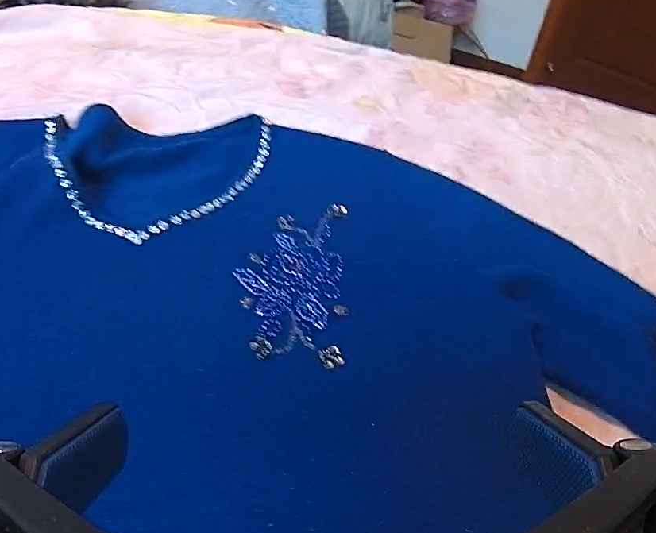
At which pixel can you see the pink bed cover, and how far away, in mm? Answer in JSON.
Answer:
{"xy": [486, 111], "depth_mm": 562}

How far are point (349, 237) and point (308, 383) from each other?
0.111 meters

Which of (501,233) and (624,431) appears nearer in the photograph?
(624,431)

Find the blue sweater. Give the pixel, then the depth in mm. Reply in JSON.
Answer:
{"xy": [167, 334], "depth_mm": 270}

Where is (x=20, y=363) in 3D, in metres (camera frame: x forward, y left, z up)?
(0.238, 0.137, -0.043)

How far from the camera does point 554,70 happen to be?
2.229 meters

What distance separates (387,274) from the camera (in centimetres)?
33.2

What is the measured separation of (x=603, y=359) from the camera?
1.019 ft

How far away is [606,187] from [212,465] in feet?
1.389

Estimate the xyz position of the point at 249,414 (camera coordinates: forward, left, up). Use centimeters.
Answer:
(24.7, 3.3, -6.3)

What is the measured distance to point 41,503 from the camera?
0.075 m

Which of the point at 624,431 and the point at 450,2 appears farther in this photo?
the point at 450,2

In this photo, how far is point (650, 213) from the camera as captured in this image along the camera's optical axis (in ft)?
1.555

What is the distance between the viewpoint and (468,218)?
0.391 meters

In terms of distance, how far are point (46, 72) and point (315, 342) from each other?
35.3 cm

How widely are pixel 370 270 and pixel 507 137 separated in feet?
0.871

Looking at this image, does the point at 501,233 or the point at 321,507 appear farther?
the point at 501,233

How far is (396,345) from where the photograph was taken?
0.293 metres

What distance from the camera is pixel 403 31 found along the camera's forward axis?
1.854 metres
